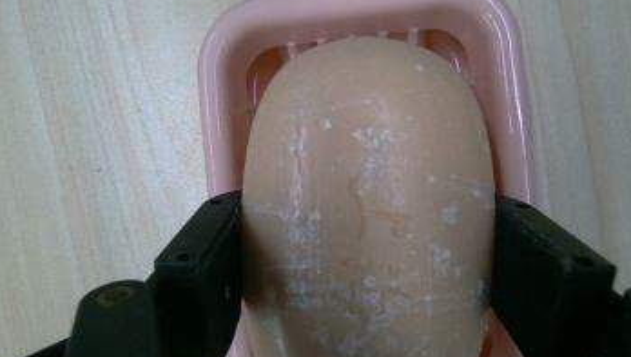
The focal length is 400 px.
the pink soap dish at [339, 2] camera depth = 0.103 m.
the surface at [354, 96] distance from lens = 0.075 m.
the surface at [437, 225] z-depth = 0.073 m.
